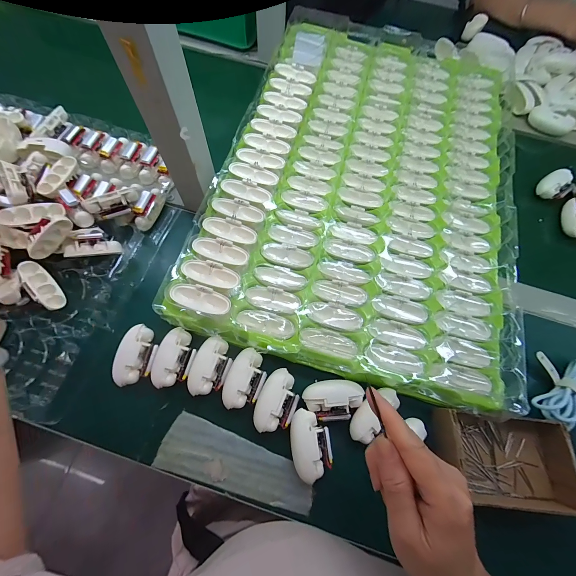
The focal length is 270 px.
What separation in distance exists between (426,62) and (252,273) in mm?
508

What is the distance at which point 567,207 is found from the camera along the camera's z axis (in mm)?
421

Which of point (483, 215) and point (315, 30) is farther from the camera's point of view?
point (315, 30)

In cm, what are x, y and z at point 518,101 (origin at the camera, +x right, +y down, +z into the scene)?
(40.3, -32.6, 48.0)

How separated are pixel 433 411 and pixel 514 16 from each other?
2.702ft

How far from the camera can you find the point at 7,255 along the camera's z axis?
0.32 metres

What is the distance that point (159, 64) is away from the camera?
219mm

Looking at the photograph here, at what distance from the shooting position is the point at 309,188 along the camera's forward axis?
394 millimetres

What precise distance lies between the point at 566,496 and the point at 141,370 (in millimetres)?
453

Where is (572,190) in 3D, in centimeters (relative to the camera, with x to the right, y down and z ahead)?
(43.8, -15.0, 42.2)

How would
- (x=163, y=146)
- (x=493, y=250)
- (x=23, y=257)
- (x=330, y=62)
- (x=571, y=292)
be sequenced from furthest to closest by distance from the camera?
(x=330, y=62), (x=571, y=292), (x=493, y=250), (x=23, y=257), (x=163, y=146)

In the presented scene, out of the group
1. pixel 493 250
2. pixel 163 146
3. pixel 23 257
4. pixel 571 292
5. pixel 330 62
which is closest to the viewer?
pixel 163 146

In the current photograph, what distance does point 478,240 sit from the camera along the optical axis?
37.4 centimetres

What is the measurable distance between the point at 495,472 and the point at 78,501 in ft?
1.62

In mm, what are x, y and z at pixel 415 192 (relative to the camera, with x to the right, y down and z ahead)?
(188, -141, 405)

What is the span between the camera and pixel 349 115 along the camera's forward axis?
1.496ft

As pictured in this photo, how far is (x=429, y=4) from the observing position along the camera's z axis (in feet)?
1.99

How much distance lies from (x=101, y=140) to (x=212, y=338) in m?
0.35

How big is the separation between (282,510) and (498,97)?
686mm

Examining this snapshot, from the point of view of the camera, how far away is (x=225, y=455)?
0.940ft

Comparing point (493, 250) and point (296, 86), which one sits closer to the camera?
point (493, 250)

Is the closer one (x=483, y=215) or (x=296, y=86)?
(x=483, y=215)

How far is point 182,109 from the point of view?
0.858 feet
